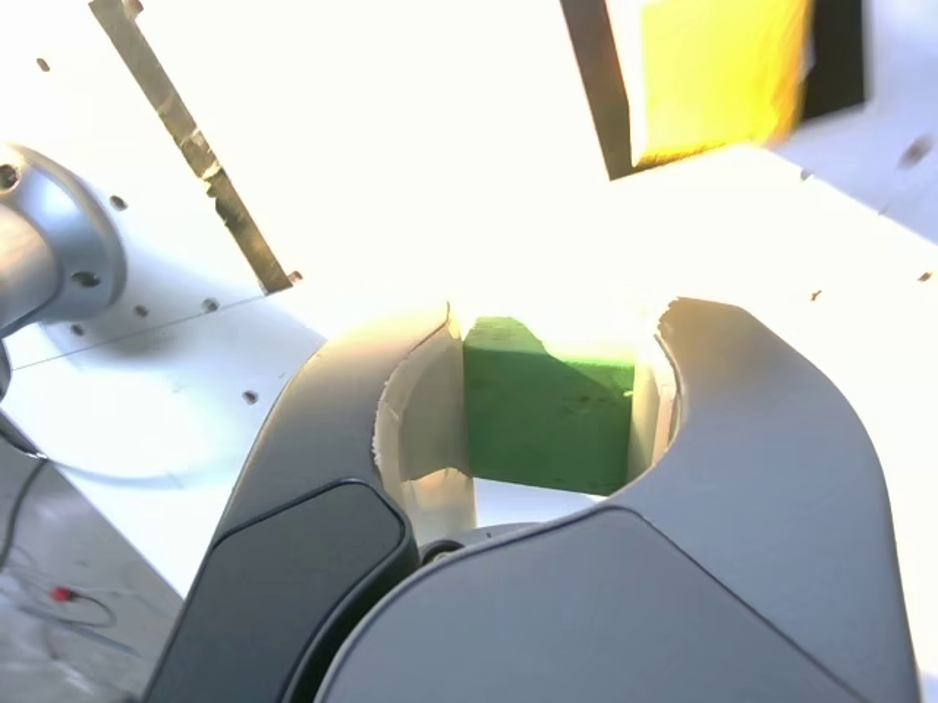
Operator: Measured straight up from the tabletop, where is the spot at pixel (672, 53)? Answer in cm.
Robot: 8.3 cm.
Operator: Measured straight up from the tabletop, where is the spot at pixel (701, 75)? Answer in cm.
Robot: 8.3 cm.
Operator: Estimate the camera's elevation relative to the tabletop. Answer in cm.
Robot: 24.9 cm.
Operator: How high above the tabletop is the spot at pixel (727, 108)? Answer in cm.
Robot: 8.3 cm.
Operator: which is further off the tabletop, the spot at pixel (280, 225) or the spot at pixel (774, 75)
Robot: The spot at pixel (774, 75).
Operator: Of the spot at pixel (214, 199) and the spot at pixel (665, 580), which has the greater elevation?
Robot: The spot at pixel (665, 580).
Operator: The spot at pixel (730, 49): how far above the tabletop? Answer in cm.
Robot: 8.3 cm.
